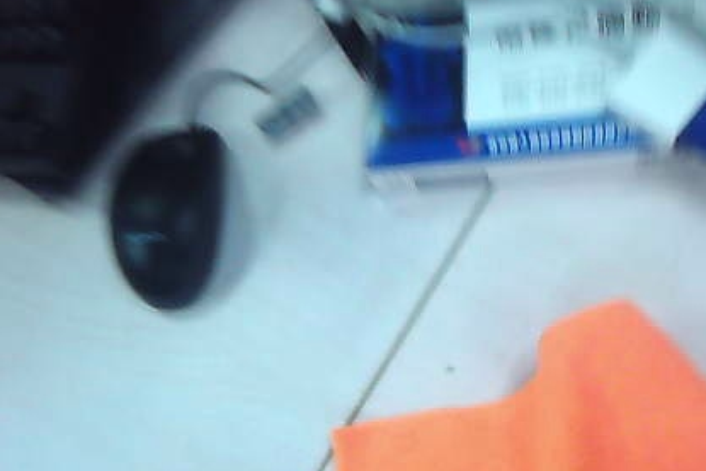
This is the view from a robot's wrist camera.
Operator: please estimate depth for the black mouse
No need to be exact.
Robot: 42 cm.
Operator: please estimate depth for the black keyboard
No need to be exact.
Robot: 46 cm.
Operator: In the real world, how long is the black mouse? No need to be exact.
Robot: 10 cm.
